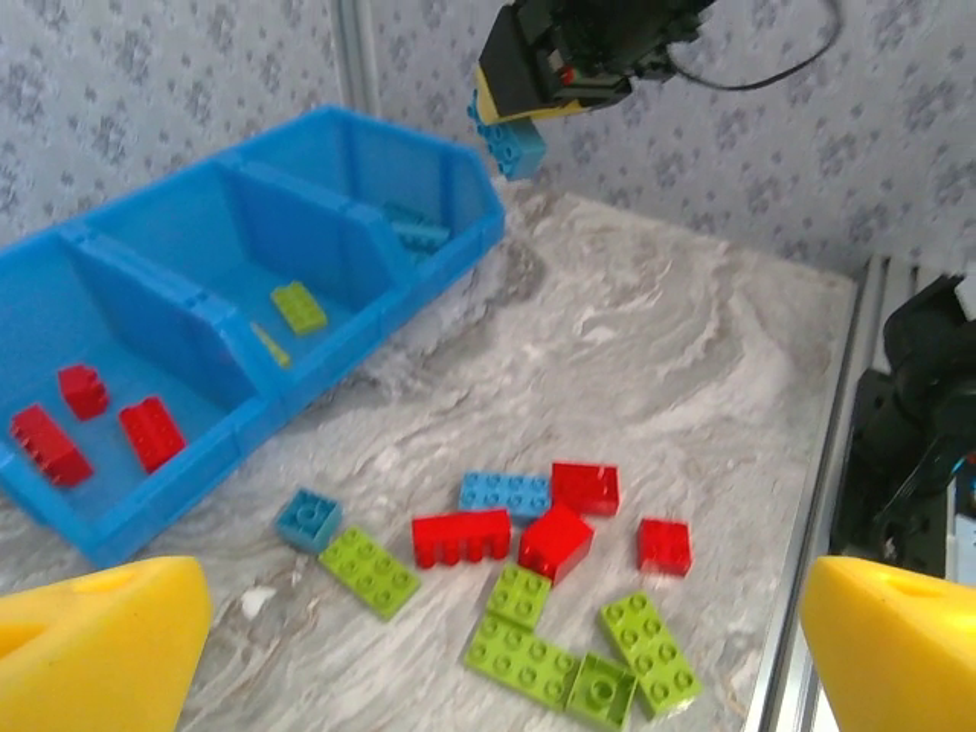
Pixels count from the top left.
**Rotate the picture so its left edge becomes the top. Is the green brick located at column 354, row 557 now above or below the lime brick located at column 507, row 654?
(A) below
(B) above**
(B) above

**If the green brick located at column 354, row 557 had been mistakenly moved to exactly where the blue brick located at column 523, row 494 is, which way would it need to go back in the image, left or right?
(A) left
(B) right**
(A) left

